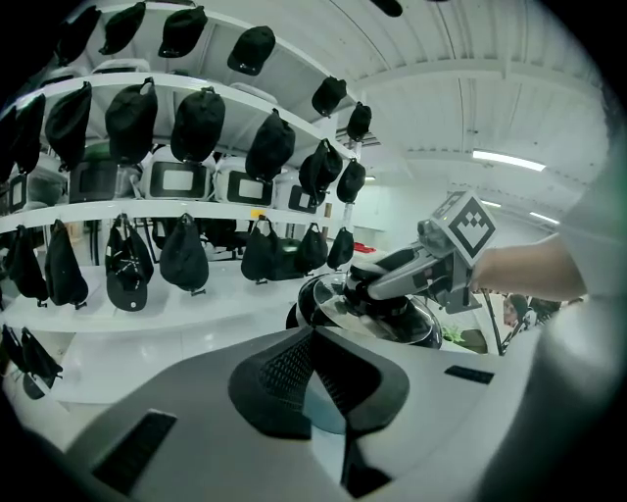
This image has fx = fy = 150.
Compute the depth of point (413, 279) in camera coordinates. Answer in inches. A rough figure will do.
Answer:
6
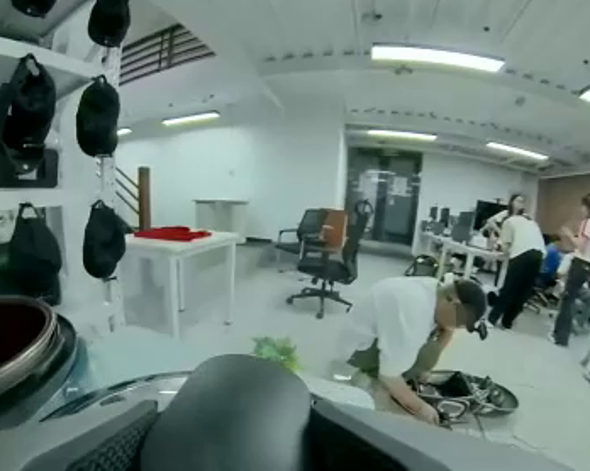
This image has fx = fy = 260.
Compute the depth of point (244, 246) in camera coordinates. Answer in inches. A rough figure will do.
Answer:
174
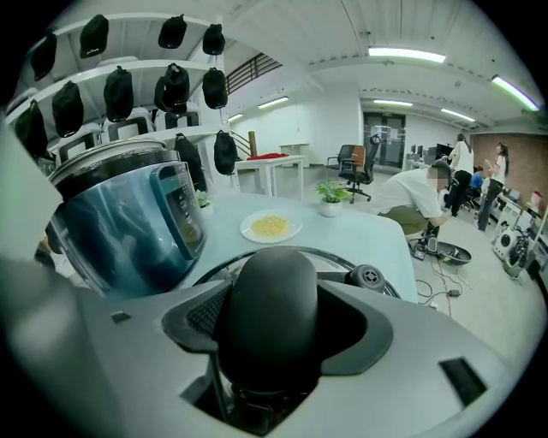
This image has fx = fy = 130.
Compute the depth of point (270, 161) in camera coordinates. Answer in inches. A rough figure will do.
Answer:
46
